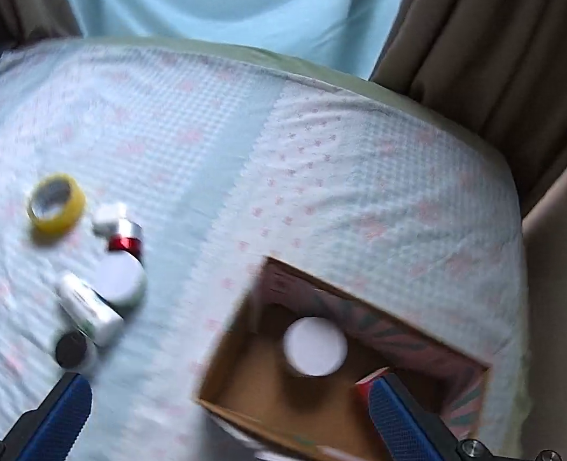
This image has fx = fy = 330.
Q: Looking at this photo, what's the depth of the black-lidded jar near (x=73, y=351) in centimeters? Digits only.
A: 31.6
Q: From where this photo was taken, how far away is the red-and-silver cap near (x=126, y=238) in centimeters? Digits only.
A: 40.8
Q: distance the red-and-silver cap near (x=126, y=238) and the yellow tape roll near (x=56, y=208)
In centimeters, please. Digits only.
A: 17.4
